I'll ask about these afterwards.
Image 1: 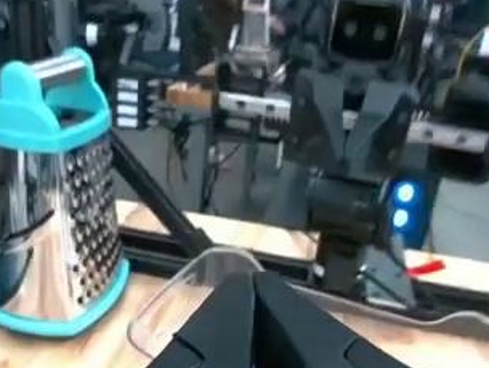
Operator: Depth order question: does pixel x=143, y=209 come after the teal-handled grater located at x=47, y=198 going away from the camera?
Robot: Yes.
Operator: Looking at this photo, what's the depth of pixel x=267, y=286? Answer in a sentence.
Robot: Pixel x=267, y=286 sits 9.7 cm from the camera.
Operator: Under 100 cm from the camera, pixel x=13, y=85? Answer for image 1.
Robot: Yes.
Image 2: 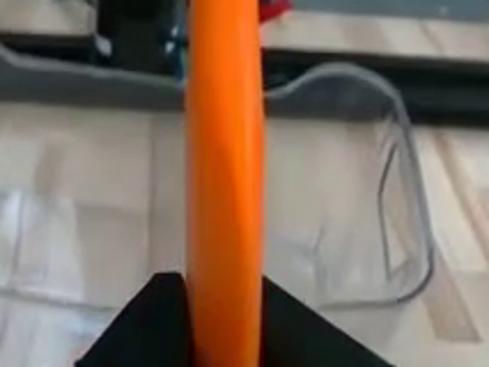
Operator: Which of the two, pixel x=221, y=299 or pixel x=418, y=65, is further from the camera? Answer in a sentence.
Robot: Comparing pixel x=221, y=299 with pixel x=418, y=65, the object at greater depth is pixel x=418, y=65.
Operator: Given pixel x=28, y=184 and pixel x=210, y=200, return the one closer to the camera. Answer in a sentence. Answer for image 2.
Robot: Of pixel x=28, y=184 and pixel x=210, y=200, the camera is closer to pixel x=210, y=200.
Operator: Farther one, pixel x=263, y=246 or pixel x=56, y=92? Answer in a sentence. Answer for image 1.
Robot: As for pixel x=263, y=246 and pixel x=56, y=92, the farther away is pixel x=263, y=246.
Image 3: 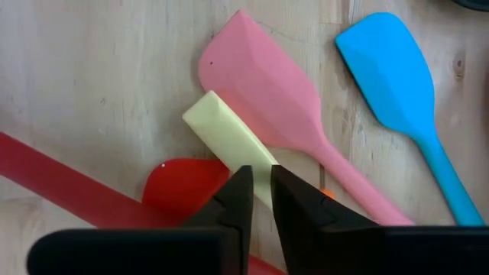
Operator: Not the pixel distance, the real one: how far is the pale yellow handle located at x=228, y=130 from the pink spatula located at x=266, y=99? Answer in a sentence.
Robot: From the pale yellow handle located at x=228, y=130 to the pink spatula located at x=266, y=99 it is 2.3 cm.
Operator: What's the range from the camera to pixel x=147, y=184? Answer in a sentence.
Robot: Pixel x=147, y=184 has a depth from the camera of 10.9 cm.
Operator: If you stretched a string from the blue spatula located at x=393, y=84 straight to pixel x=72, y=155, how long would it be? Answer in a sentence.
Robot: As the crow flies, the blue spatula located at x=393, y=84 to pixel x=72, y=155 is 15.6 cm.
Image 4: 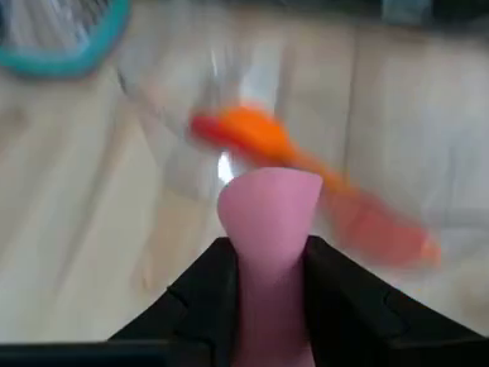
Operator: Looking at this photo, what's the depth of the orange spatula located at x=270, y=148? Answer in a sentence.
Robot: The estimated depth of the orange spatula located at x=270, y=148 from the camera is 33.4 cm.
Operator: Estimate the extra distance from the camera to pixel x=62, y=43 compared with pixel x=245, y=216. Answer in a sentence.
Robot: The extra depth of pixel x=62, y=43 over pixel x=245, y=216 is 26.1 cm.
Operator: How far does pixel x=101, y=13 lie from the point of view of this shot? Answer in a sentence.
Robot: Pixel x=101, y=13 is at a depth of 38.4 cm.
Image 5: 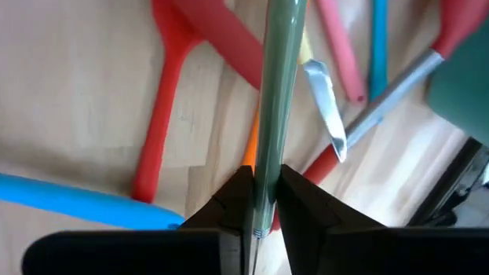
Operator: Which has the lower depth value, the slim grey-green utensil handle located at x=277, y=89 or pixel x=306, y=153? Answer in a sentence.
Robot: Depth-wise, of the slim grey-green utensil handle located at x=277, y=89 and pixel x=306, y=153, the nearer is the slim grey-green utensil handle located at x=277, y=89.
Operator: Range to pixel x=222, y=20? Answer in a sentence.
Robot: The estimated depth of pixel x=222, y=20 from the camera is 13.7 cm.
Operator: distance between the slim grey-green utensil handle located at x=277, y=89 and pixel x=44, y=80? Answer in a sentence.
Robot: The 3D distance between the slim grey-green utensil handle located at x=277, y=89 and pixel x=44, y=80 comes to 13.3 cm.
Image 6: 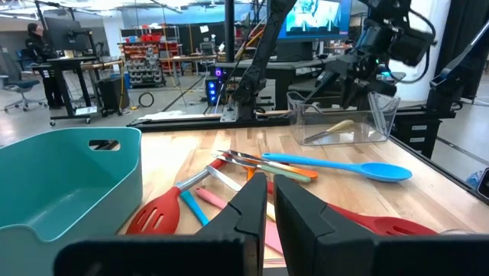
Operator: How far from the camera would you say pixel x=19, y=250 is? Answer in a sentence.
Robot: In camera coordinates, pixel x=19, y=250 has a depth of 21.6 cm.
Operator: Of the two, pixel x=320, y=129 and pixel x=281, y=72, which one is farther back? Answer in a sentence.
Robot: Of the two, pixel x=320, y=129 and pixel x=281, y=72, the farther is pixel x=281, y=72.
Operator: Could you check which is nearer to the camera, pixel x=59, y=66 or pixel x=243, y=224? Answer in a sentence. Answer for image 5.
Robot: Comparing how far pixel x=59, y=66 and pixel x=243, y=224 are from the camera, the nearer is pixel x=243, y=224.
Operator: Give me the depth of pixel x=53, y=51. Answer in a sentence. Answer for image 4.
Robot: The camera is separated from pixel x=53, y=51 by 35.9 cm.
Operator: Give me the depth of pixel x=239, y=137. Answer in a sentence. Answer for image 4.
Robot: The picture puts pixel x=239, y=137 at a depth of 34.1 cm.
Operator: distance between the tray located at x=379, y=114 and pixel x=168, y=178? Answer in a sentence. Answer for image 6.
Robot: The actual distance between the tray located at x=379, y=114 and pixel x=168, y=178 is close to 54.2 cm.
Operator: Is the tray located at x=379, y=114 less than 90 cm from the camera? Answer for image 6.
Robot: Yes.
